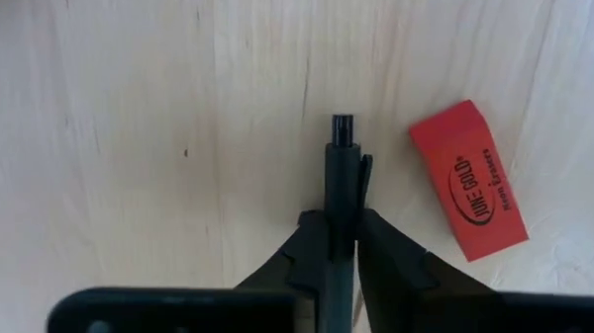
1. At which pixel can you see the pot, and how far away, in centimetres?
Can't see any pot.
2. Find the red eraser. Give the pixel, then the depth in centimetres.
[468, 189], 9 centimeters
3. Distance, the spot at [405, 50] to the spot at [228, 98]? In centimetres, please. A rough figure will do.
5 centimeters.
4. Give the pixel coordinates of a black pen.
[340, 175]
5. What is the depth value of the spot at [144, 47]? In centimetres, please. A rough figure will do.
8 centimeters.
